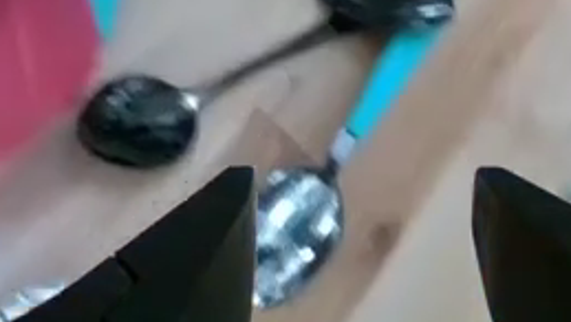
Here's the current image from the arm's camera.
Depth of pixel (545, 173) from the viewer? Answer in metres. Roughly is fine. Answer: Its depth is about 0.36 metres.
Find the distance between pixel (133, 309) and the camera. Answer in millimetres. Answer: It's 66 millimetres away.
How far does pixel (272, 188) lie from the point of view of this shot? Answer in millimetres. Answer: 285 millimetres from the camera.
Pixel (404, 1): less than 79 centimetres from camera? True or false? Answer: True
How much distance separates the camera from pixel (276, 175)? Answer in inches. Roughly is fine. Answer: It's roughly 12 inches from the lens.
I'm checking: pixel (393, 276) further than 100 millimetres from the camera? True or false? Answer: True
